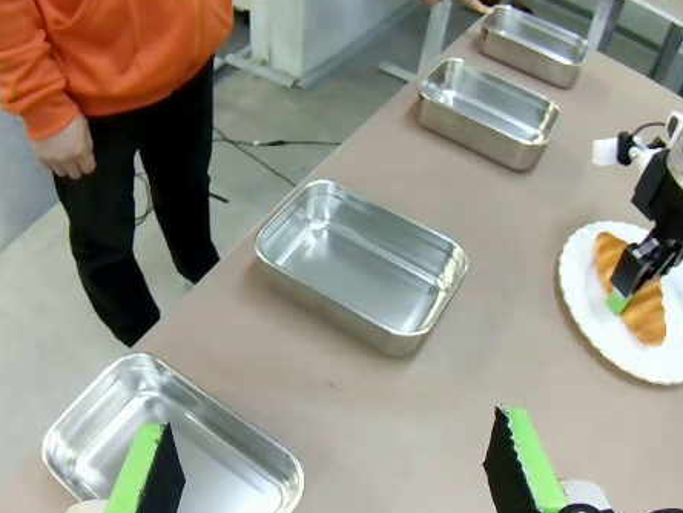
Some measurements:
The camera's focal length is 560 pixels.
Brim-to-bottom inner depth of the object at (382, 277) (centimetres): 5 cm
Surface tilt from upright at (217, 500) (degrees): 89 deg
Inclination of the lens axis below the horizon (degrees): 51 deg
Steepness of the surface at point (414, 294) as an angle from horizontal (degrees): 4 deg
